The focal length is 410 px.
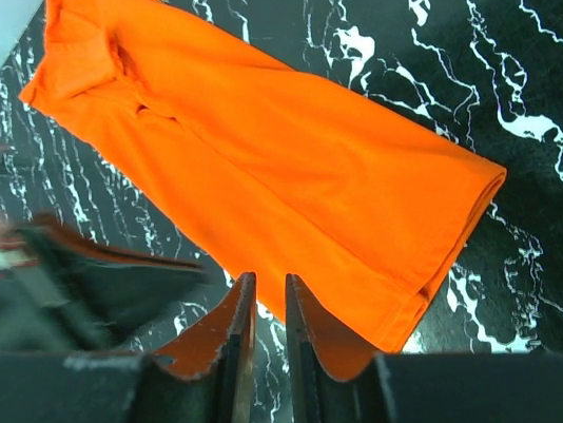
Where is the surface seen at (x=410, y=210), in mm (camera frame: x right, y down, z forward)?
(95, -1, 304)

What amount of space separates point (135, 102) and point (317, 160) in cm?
25.2

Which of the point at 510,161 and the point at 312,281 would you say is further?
the point at 312,281

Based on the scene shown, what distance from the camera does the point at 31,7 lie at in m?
0.612

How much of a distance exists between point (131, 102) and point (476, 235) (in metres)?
0.395

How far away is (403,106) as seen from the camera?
312mm

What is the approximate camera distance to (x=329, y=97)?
13.42 inches

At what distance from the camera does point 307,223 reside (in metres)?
0.359

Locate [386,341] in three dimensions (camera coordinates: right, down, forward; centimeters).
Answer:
(8.2, 10.2, 32.1)

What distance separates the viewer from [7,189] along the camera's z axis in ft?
2.335

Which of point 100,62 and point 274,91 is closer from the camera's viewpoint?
point 274,91

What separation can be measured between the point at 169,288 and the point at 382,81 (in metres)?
0.220

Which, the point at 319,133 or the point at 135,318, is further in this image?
the point at 319,133

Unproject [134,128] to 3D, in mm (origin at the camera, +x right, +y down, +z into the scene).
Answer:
(-175, -99, 491)

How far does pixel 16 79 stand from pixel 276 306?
59.5 centimetres

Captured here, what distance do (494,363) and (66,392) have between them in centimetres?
3.5

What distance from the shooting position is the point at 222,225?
0.419 metres

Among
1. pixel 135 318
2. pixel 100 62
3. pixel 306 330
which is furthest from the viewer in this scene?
pixel 100 62

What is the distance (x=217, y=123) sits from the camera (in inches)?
16.25

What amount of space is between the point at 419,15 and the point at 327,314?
10.82 inches

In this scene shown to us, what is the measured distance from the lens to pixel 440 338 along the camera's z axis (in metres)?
0.304

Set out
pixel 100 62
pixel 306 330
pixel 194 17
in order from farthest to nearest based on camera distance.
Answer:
pixel 100 62 → pixel 194 17 → pixel 306 330

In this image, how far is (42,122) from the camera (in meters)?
0.625
